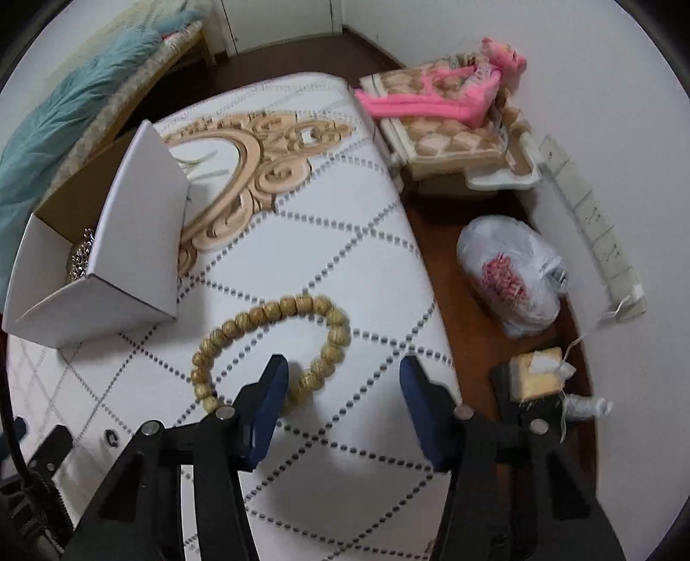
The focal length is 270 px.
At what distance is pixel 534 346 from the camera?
523 mm

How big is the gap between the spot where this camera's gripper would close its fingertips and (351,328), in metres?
0.020

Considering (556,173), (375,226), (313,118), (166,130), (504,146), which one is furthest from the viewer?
(504,146)

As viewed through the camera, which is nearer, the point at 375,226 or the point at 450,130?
the point at 375,226

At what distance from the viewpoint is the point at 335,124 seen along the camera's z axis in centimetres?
19.0

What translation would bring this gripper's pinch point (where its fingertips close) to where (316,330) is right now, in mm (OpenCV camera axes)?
(-15, -18, 4)

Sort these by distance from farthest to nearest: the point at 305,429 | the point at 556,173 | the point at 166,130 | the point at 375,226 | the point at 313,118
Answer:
the point at 556,173 > the point at 166,130 > the point at 313,118 > the point at 375,226 > the point at 305,429

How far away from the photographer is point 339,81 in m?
0.224

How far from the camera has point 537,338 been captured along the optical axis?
1.735 ft

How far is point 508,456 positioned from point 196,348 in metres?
0.154

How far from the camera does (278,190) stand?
0.545ft

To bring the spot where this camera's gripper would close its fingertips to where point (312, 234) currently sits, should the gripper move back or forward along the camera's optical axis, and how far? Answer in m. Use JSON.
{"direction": "forward", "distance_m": 0.023}

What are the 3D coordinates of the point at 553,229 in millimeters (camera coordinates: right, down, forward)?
(519, -158, 492)

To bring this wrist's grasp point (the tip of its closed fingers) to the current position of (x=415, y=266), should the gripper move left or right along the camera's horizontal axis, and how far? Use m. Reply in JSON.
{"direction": "right", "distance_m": 0.039}

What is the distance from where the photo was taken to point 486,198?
66.1 cm

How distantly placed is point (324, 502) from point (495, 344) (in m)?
0.565

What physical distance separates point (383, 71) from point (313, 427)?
1519 mm

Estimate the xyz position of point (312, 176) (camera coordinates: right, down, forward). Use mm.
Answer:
(-21, -80, 169)

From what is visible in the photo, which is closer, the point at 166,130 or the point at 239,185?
the point at 239,185

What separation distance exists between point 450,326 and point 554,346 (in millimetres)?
308

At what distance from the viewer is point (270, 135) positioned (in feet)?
0.623

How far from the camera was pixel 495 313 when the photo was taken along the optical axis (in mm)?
517

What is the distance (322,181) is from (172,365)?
151 mm

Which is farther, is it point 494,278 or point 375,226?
point 494,278

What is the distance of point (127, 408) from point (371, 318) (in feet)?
0.554

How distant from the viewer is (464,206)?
66.0 cm

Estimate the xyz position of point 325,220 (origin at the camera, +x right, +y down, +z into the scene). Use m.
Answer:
(-0.011, -0.044, 0.156)
